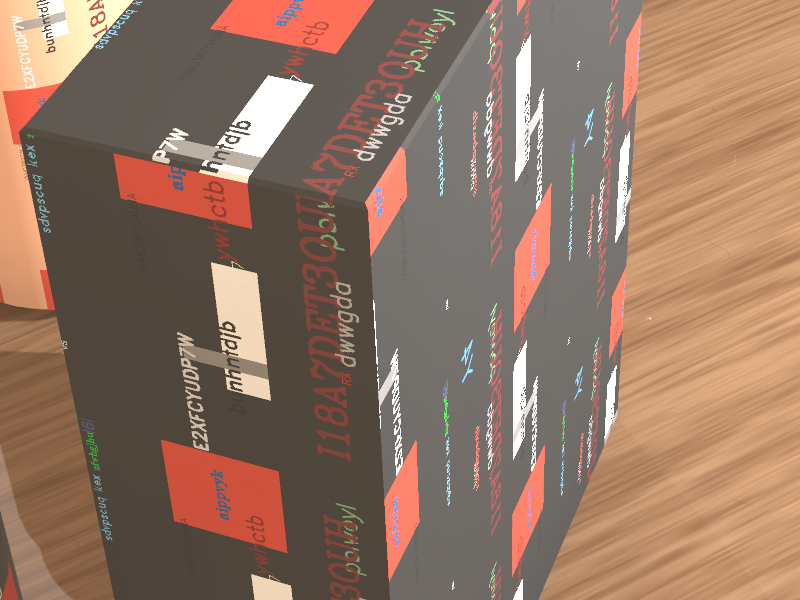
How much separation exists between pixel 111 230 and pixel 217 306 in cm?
2.2

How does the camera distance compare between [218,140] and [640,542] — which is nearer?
[218,140]

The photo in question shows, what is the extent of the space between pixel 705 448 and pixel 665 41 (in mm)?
201

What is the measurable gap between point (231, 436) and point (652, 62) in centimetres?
36.9

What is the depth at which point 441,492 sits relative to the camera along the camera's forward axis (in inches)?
15.25

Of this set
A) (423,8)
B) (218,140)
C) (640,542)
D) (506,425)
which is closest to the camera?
(218,140)

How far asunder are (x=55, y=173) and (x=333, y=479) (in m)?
0.07

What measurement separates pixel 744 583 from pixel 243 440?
0.663 feet

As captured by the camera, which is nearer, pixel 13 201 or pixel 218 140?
pixel 218 140

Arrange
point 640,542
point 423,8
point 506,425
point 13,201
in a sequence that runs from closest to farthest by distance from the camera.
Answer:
point 423,8 → point 506,425 → point 640,542 → point 13,201

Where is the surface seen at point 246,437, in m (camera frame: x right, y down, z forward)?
(-0.028, 0.025, 0.353)

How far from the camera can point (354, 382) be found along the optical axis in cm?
33.2

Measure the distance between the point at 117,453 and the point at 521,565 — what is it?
0.458 feet

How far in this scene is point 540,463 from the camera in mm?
471

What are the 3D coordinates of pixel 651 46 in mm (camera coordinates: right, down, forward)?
(90, -91, 694)

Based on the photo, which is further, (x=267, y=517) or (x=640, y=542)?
(x=640, y=542)

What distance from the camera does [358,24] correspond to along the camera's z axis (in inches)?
13.47

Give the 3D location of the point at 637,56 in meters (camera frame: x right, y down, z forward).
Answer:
(0.058, -0.059, 0.471)

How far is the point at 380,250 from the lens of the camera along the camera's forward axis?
0.32 metres

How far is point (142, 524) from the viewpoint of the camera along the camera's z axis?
38.3cm

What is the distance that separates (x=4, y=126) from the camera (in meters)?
0.54

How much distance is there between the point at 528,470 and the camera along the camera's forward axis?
460mm

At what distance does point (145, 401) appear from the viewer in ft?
1.17
